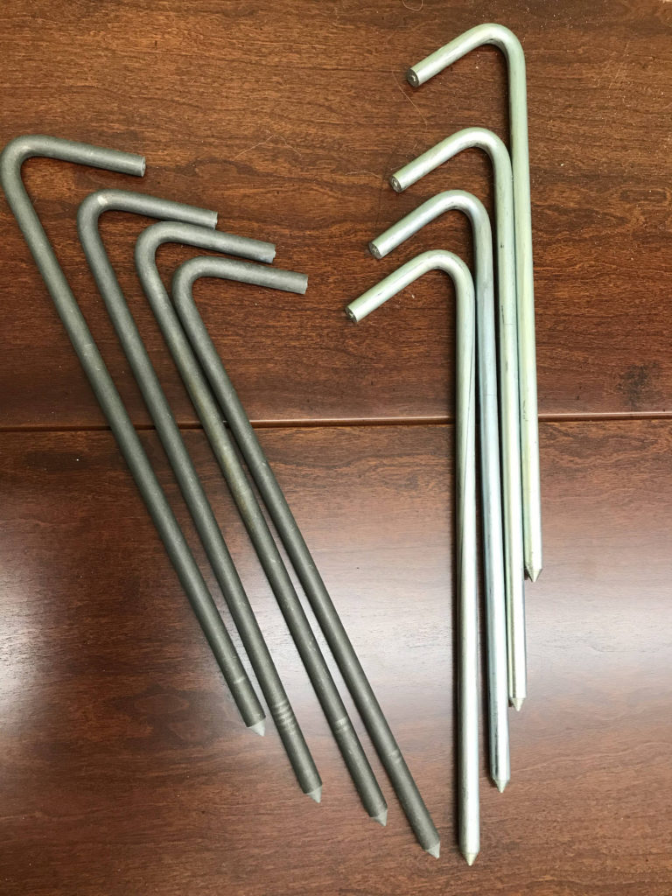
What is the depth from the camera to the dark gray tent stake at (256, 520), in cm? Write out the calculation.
Opposite edges: (189, 225), (370, 815)
Real span across the view ≈ 30.6 cm
Apparent span = √((370 - 189)² + (815 - 225)²) = 617 px
Focal length ≈ 720 px
Depth = focal length · real span / apparent span = 720 · 30.6 / 617 = 35.7 cm
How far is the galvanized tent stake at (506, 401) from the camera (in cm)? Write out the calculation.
Opposite edges: (408, 163), (525, 694)
Real span across the view ≈ 28.2 cm
Apparent span = √((525 - 408)² + (694 - 163)²) = 544 px
Depth = focal length · real span / apparent span = 720 · 28.2 / 544 = 37.3 cm
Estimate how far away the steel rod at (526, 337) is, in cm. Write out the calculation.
Opposite edges: (481, 24), (527, 577)
Real span across the view ≈ 29.5 cm
Apparent span = √((527 - 481)² + (577 - 24)²) = 555 px
Depth = focal length · real span / apparent span = 720 · 29.5 / 555 = 38.3 cm
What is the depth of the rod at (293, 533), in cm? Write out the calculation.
Opposite edges: (184, 262), (440, 854)
Real span across the view ≈ 32.0 cm
Apparent span = √((440 - 184)² + (854 - 262)²) = 645 px
Depth = focal length · real span / apparent span = 720 · 32.0 / 645 = 35.7 cm
